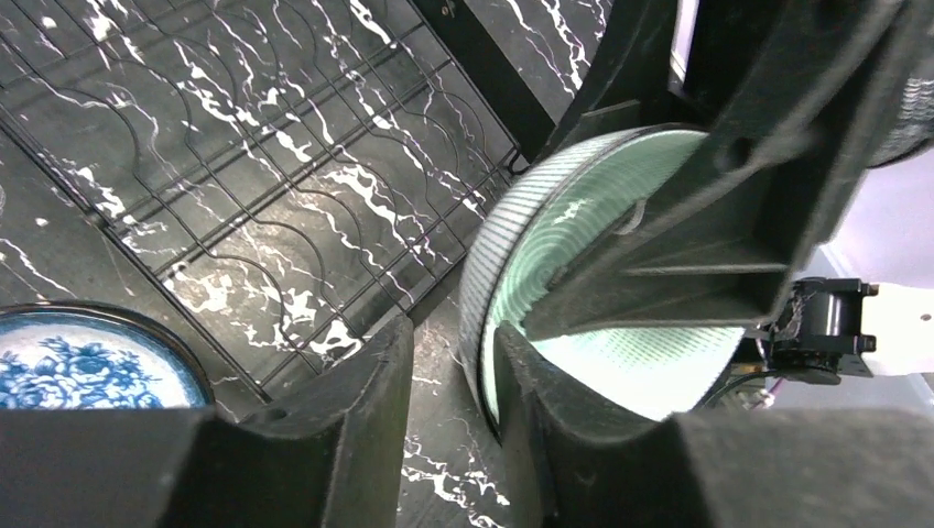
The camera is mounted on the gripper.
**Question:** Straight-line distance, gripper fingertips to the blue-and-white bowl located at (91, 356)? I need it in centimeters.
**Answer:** 19.0 cm

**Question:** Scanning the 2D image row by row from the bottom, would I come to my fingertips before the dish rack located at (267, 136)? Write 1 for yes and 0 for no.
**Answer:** 1

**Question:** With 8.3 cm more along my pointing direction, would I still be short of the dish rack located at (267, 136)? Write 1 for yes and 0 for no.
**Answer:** 1

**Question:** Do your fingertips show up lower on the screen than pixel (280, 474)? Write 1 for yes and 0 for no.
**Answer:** 0

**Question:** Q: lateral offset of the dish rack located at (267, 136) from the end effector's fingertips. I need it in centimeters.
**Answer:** Left by 13.5 cm

